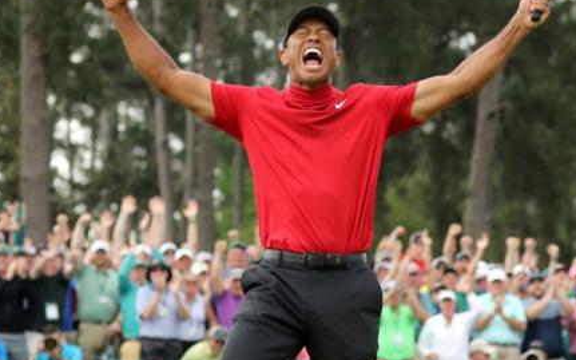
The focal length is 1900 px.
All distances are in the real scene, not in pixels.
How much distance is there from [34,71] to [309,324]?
1220 inches

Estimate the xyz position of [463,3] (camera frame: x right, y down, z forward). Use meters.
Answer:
(4.01, -4.04, 43.49)

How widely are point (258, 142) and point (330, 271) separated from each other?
58cm

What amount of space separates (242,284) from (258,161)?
1.55 feet

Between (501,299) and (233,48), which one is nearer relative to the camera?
(501,299)

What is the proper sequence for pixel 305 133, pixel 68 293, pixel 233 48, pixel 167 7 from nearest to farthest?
pixel 305 133 → pixel 68 293 → pixel 167 7 → pixel 233 48

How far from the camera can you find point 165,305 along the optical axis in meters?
20.8

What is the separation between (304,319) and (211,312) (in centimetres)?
1426

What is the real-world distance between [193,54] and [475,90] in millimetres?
52325

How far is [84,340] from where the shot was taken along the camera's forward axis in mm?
21051

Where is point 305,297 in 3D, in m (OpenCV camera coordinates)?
(0.06, 0.44, 7.02)

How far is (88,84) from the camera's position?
39.7 metres

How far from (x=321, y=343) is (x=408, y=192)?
5017 cm

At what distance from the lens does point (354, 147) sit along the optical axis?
716 centimetres

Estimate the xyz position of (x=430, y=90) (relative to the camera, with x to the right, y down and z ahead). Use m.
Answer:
(0.55, -0.35, 7.34)

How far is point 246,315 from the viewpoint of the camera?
7.10m

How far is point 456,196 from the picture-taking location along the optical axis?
163ft

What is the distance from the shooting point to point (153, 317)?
2072 centimetres

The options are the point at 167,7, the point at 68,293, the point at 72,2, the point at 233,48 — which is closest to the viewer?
the point at 68,293

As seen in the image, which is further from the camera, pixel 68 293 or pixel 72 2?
pixel 72 2

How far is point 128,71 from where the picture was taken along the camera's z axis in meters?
49.9

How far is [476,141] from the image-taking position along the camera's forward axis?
42.3 meters

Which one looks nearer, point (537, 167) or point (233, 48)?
point (537, 167)
